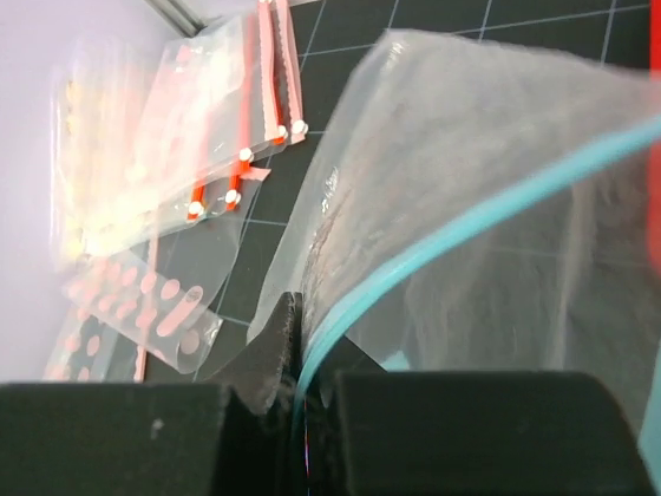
So how far away from us is the spot at pixel (340,24) in this picture, in cm? Answer in JSON.
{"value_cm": 54.5}
What's farther from the viewpoint: the spot at pixel (221,339) or the spot at pixel (213,2)? Answer in JSON.
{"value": "spot at pixel (213,2)"}
I'd like to know the distance between the spot at pixel (112,117) and the spot at pixel (221,339). Use cm. Answer in JSON.
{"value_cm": 36.2}
Distance of the spot at pixel (112,117) from the lens, in cm? Answer in JSON.
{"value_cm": 62.0}
So how far away from us is the spot at pixel (234,340) in this picture, in cm? Answer in JSON.
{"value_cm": 45.9}
Can you tell how far the spot at pixel (0,161) is from the camera, in cm? Answer in JSON.
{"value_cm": 53.7}
